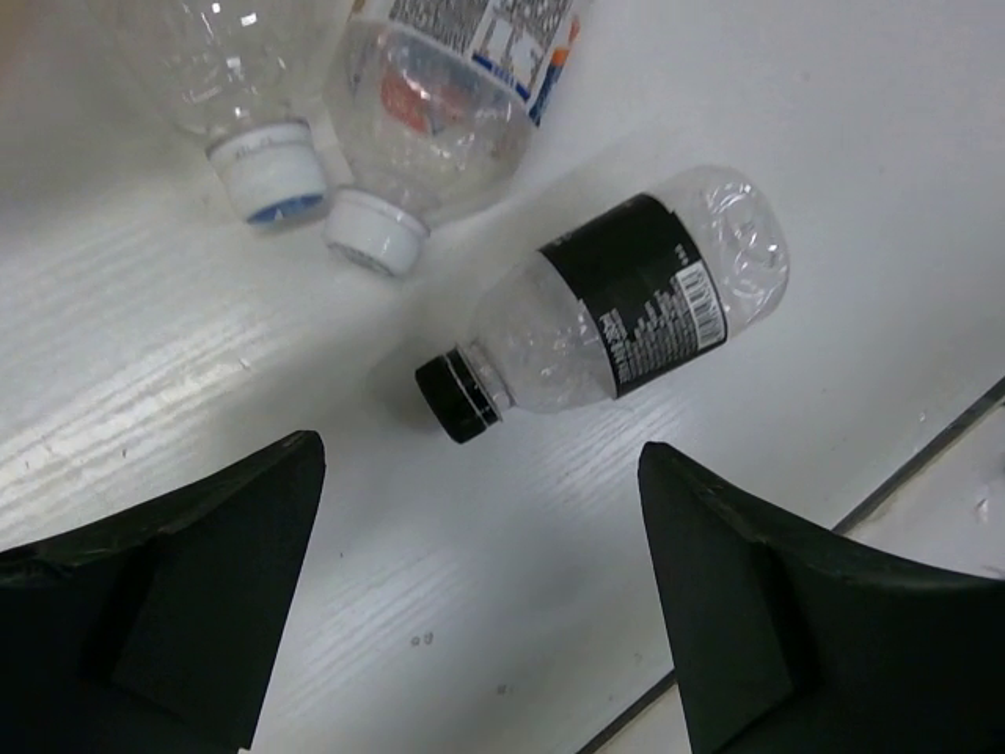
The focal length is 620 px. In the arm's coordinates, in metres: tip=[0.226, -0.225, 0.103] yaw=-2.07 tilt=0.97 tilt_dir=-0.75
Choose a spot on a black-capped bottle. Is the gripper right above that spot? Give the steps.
Black-capped bottle: at (613, 322)
Where the gripper would land: (408, 435)
Gap right in the image ~ 0.054 m
Gap up in the image ~ 0.039 m
Image right, in the arm's axes = (cos(yaw), sin(yaw)) = (cos(-2.07), sin(-2.07)) = (-0.479, -0.878)
Image up, in the arm's axes = (-sin(yaw), cos(yaw)) = (0.878, -0.479)
Move = gap right * image right + gap up * image up = 0.054 * (-0.479, -0.878) + 0.039 * (0.878, -0.479) = (0.008, -0.066) m
Goal = tip + move = (0.226, -0.225) + (0.008, -0.066) = (0.234, -0.291) m
Length of the move = sqrt(0.008**2 + (-0.066)**2) = 0.066 m
Lined up (within 0.02 m)? 0.066 >= 0.02, so no
